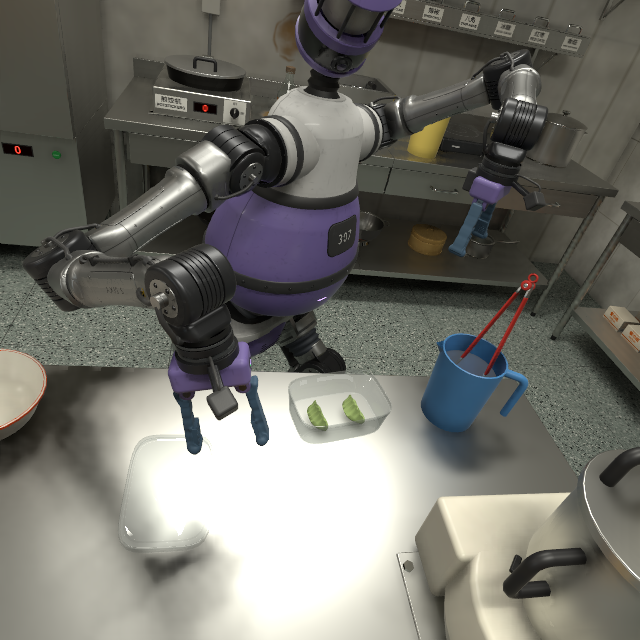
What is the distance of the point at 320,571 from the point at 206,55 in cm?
217.5

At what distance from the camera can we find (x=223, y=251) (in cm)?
104.3

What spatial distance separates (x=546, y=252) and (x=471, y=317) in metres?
1.124

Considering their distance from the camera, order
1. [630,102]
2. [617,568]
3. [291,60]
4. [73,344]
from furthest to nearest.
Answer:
[630,102] → [291,60] → [73,344] → [617,568]

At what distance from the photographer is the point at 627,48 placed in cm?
251.5

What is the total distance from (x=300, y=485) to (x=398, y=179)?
5.474 feet

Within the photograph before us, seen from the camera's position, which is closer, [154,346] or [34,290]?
[154,346]

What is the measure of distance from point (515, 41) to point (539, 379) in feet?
5.262

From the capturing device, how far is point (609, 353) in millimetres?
2203

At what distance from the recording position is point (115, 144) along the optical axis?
5.973ft

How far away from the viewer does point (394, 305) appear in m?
2.562

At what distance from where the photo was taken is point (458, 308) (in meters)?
2.659

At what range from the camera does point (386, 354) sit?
2219 millimetres

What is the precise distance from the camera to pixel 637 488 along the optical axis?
1.389 ft

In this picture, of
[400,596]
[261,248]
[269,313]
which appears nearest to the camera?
[400,596]

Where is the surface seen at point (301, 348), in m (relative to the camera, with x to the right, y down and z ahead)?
(-0.060, 0.093, 1.526)

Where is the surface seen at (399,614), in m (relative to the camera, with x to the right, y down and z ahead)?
(0.097, 0.358, 0.569)

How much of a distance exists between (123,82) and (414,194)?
151.4 centimetres

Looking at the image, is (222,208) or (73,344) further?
(73,344)

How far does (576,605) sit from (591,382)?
2238mm

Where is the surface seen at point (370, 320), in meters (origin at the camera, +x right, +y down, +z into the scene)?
(0.260, 0.003, 2.411)

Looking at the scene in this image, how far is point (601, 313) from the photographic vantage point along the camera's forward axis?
2.463 metres
